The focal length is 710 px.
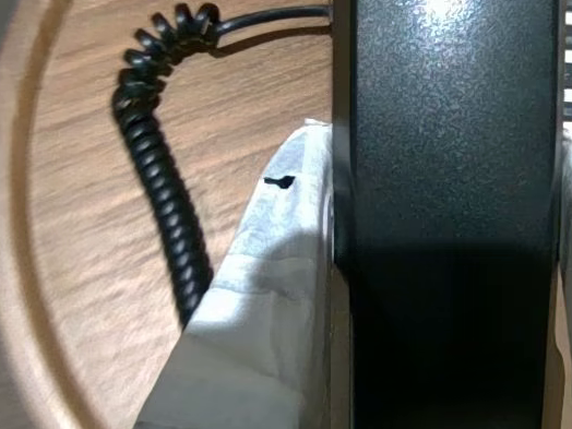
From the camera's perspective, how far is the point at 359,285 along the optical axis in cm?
11.7

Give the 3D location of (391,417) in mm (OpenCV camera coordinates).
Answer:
(18, 34, 120)

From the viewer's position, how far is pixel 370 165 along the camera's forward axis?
11.5 cm

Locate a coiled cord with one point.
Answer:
(155, 144)

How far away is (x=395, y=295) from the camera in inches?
4.59

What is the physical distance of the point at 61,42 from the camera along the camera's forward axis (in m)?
0.293

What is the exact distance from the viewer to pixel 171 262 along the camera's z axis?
252mm

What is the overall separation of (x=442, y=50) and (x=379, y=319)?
0.046m

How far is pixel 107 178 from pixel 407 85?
0.622ft

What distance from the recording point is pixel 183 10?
0.284 meters

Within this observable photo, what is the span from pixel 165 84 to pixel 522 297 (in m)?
0.208

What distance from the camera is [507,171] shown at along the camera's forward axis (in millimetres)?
111

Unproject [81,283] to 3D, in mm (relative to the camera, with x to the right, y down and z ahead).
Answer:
(-74, 25, 273)

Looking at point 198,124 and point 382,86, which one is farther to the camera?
point 198,124

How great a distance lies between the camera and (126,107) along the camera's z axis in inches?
10.80

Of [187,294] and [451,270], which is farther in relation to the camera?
[187,294]

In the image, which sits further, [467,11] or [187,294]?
[187,294]

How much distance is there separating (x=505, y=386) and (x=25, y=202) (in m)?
0.211
